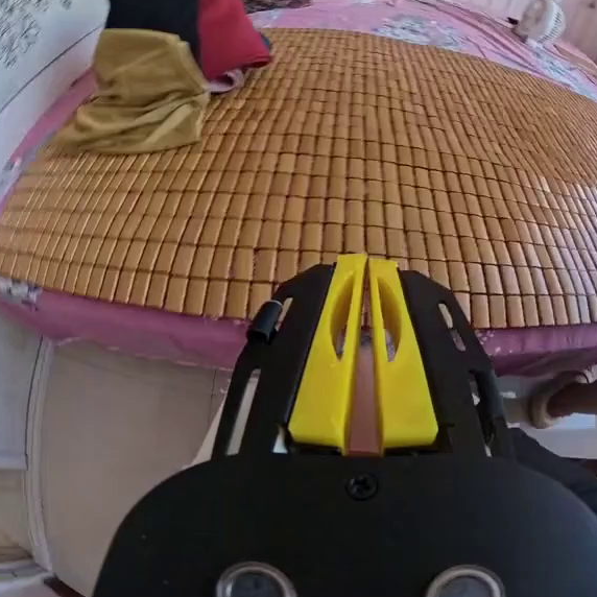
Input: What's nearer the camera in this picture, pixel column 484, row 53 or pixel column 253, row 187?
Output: pixel column 253, row 187
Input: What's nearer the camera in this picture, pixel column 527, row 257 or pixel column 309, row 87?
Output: pixel column 527, row 257
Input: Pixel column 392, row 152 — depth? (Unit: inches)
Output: 14.7
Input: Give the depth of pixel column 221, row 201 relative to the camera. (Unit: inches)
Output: 13.9
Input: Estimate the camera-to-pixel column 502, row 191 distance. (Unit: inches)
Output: 13.4
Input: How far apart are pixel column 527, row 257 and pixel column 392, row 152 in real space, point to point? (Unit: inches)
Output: 9.5
